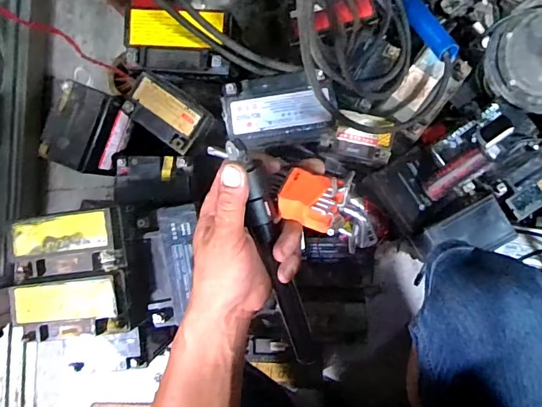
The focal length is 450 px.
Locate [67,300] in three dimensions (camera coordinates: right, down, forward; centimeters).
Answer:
(-23.9, 11.3, 52.9)

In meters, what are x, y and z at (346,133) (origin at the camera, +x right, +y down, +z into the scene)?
(0.115, -0.107, 0.676)

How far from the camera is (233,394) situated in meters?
0.406

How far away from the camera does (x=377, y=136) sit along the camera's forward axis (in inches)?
26.40

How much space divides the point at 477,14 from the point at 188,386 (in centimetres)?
75.9

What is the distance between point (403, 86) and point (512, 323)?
1.355 feet

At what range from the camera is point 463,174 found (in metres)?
0.660

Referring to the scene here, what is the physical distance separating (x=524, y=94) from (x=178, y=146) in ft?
1.709

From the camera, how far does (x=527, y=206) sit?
0.649 m

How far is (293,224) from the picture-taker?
0.396m

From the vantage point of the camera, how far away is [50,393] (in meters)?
0.866

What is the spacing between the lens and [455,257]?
46.5cm

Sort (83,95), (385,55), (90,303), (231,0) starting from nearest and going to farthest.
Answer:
(90,303), (83,95), (385,55), (231,0)

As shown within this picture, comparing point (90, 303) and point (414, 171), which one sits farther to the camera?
point (414, 171)

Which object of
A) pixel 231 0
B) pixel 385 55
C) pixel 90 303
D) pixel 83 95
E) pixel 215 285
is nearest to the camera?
pixel 215 285

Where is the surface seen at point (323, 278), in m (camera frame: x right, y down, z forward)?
(0.086, 0.123, 0.733)

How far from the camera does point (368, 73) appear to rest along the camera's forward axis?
0.676 meters

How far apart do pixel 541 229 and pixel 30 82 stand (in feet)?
3.089

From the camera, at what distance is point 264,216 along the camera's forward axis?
1.294ft

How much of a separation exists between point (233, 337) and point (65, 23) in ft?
2.515

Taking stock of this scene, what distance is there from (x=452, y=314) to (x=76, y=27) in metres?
0.840

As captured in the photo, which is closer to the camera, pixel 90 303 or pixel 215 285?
pixel 215 285

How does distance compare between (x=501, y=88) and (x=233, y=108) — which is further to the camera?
(x=501, y=88)
